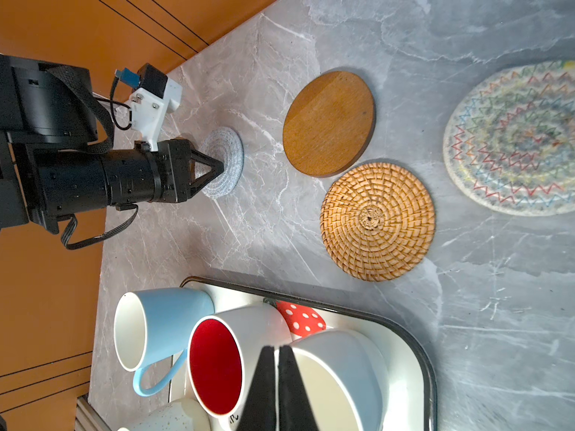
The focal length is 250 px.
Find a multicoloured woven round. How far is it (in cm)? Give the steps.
Location: (545, 141)
Opposite edges: (544, 62), (544, 215)
Span in the image = 215 - 62 = 153 px
True span ≈ 10.2 cm
Distance = focal length × true span / span in the image = 250 × 10.2 / 153 = 16.7 cm
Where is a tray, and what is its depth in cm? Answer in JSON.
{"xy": [411, 414], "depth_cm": 20.5}
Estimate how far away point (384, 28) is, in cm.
25.9
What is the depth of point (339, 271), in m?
0.262
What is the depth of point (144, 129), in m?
0.289
